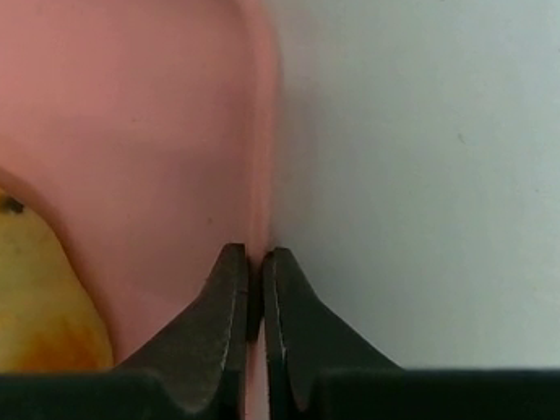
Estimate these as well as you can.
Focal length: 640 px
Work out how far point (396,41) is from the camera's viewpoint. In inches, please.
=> 5.1
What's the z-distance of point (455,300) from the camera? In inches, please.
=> 5.6
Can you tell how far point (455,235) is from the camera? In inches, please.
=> 5.4
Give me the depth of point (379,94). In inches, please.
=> 5.3
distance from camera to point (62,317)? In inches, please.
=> 5.7
